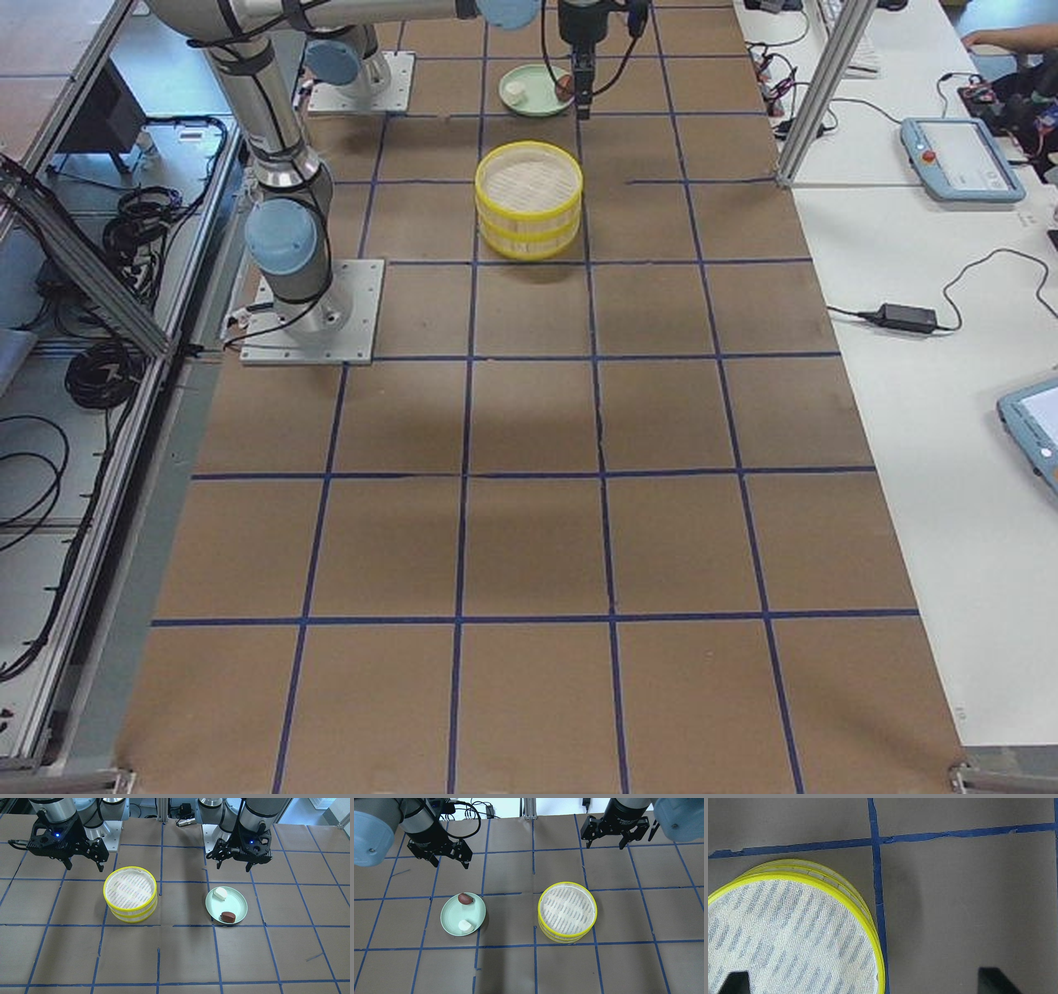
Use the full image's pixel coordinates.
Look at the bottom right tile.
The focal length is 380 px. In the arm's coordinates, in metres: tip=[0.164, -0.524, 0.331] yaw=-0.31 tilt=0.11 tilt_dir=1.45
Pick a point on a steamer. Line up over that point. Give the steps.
Steamer: at (779, 968)
Where the gripper would land: (850, 899)
Error right in the picture ≈ -0.080 m
Error up in the picture ≈ -0.080 m
Picture right, in the arm's axes = (cos(yaw), sin(yaw)) = (cos(-0.31), sin(-0.31)) = (0.952, -0.305)
Picture up, in the arm's axes = (-sin(yaw), cos(yaw)) = (0.305, 0.952)
Move = error right × picture right + error up × picture up = -0.080 × (0.952, -0.305) + (-0.080) × (0.305, 0.952) = (-0.101, -0.052) m
Goal = tip + move = (0.164, -0.524) + (-0.101, -0.052) = (0.063, -0.576) m
Length of the move = √((-0.101)² + (-0.052)²) = 0.114 m
Already lined up (within 0.02 m)? 0.114 ≥ 0.02, so no
